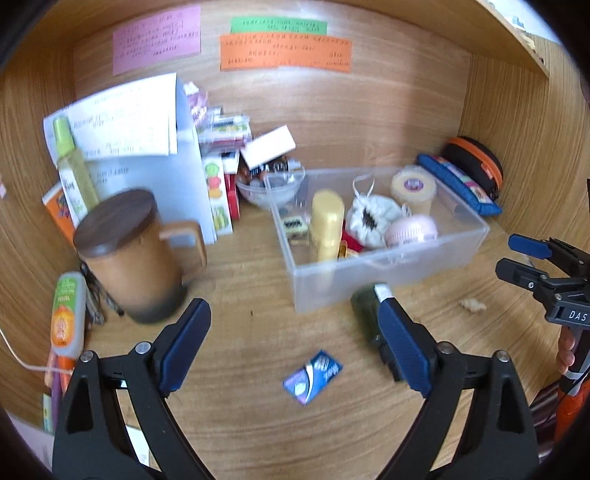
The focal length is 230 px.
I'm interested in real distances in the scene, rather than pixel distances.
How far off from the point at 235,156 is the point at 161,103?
0.13 metres

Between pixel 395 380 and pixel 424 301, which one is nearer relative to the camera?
pixel 395 380

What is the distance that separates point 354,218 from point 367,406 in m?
0.20

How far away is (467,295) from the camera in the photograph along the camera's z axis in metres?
0.23

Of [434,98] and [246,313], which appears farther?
[434,98]

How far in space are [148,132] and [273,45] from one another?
0.24 metres

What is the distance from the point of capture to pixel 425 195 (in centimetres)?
26.5

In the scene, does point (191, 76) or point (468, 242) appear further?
point (191, 76)

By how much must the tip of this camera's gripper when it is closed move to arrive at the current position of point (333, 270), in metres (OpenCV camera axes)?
(0.030, -0.011, 0.042)

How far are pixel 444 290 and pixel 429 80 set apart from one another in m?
0.40

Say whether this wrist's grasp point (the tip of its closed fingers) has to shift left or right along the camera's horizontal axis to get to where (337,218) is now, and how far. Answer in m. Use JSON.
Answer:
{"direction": "right", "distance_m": 0.032}

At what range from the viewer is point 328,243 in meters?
0.18

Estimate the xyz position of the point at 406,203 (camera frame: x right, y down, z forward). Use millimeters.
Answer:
(148, -48, 275)

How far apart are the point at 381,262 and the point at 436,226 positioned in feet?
0.30

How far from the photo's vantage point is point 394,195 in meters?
0.29

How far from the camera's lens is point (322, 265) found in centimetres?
16.9

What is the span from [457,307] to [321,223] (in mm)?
204

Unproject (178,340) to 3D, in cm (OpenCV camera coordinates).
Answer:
(-4.4, 3.9, 7.2)

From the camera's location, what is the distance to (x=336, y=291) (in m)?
0.20

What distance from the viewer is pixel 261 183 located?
30.0cm

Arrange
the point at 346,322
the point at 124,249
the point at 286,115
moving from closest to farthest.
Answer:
the point at 124,249 < the point at 346,322 < the point at 286,115

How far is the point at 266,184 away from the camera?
10.22 inches

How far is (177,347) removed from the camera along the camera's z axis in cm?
7.0

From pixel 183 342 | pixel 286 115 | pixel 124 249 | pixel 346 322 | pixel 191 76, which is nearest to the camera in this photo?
pixel 183 342

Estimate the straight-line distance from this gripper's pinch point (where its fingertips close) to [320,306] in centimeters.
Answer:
9.7

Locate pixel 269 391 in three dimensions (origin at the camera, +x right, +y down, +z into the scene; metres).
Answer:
(-0.021, 0.127, 0.158)

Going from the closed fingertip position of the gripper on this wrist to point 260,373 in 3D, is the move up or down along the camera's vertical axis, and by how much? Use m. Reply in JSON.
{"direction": "down", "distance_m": 0.081}
